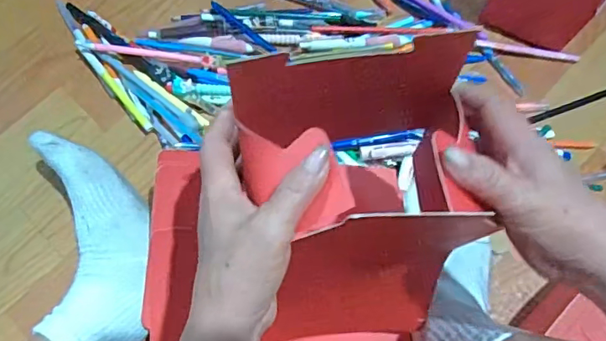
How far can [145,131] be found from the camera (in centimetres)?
55.2

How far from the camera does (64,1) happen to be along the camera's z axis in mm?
584

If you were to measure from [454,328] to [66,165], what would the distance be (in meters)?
0.374

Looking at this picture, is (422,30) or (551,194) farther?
(422,30)

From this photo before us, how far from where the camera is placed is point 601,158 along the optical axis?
1.967 ft

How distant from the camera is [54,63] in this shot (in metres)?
0.561

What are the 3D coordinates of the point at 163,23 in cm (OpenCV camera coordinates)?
(-17.2, -18.0, 59.2)

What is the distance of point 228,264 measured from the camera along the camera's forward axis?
0.263 m

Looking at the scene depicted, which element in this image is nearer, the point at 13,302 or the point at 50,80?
the point at 13,302

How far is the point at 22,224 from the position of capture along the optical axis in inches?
20.10

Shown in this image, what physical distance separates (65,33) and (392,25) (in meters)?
0.399

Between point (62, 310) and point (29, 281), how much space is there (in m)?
0.102

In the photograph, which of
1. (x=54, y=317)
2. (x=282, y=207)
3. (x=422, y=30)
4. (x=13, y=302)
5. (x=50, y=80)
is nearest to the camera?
(x=282, y=207)

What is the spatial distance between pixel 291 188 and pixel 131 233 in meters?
0.246

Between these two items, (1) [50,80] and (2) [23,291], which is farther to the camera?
(1) [50,80]

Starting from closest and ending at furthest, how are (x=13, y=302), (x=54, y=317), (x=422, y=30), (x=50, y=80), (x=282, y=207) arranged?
1. (x=282, y=207)
2. (x=54, y=317)
3. (x=13, y=302)
4. (x=50, y=80)
5. (x=422, y=30)

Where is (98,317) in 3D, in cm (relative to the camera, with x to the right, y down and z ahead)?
(-18.0, 12.9, 41.7)

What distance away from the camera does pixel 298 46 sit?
58.9 cm

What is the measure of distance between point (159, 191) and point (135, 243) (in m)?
0.058

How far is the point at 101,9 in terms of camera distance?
59.3 centimetres

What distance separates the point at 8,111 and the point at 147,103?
0.532 feet

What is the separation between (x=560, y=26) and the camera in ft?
1.969

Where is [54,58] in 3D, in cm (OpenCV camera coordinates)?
(-29.7, -13.4, 56.3)
